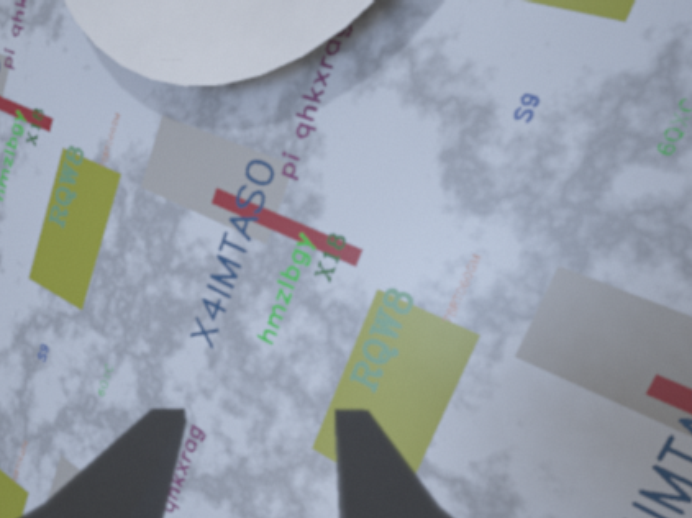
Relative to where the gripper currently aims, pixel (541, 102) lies 10 centimetres right and 4 centimetres up.
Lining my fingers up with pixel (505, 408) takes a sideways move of 9 centimetres right.
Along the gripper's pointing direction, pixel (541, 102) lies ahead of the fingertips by 16 centimetres.
